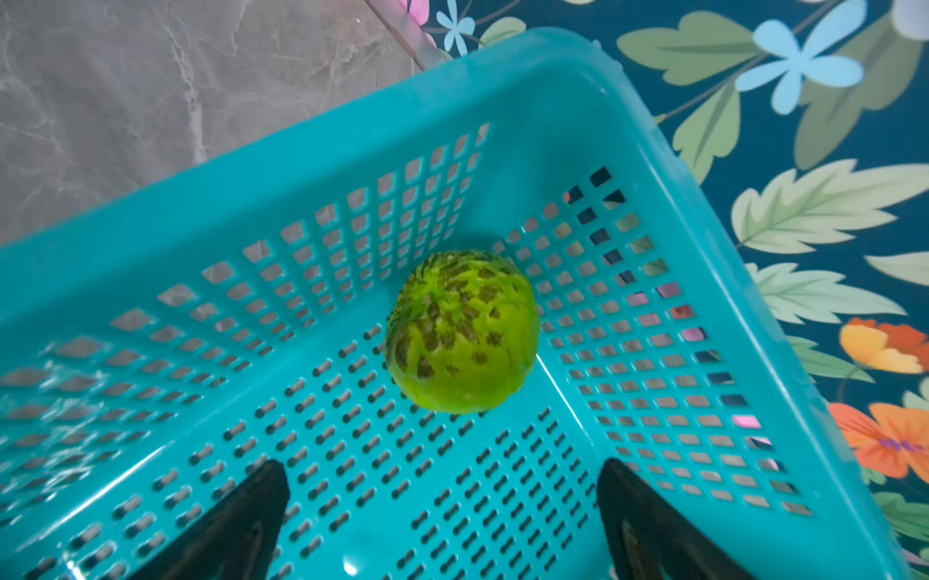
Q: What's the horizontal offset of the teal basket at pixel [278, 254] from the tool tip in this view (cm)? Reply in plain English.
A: Relative to the jaws, the side-to-side position of the teal basket at pixel [278, 254] is 5.2 centimeters left.
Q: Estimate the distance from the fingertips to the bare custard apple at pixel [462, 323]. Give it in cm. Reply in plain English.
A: The gap between the jaw tips and the bare custard apple at pixel [462, 323] is about 5.0 centimeters.
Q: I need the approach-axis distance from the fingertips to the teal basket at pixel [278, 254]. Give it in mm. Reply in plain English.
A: For the fingertips to be even with the teal basket at pixel [278, 254], the arm must advance 32 millimeters.
